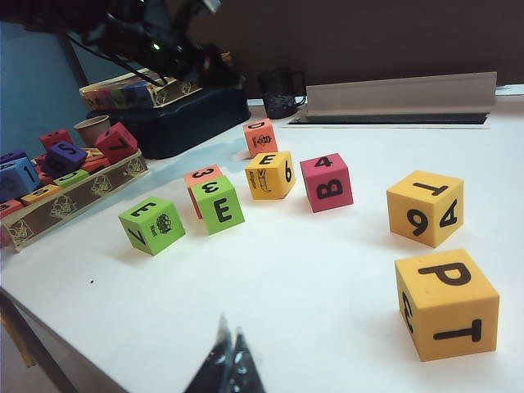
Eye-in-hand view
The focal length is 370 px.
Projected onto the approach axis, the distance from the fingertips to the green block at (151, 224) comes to 29.9 cm.
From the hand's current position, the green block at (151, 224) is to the left.
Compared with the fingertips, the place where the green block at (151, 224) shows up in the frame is higher.
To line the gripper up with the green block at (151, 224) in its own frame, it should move 13.6 cm left and 18.3 cm down.
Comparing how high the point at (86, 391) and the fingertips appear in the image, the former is lower.
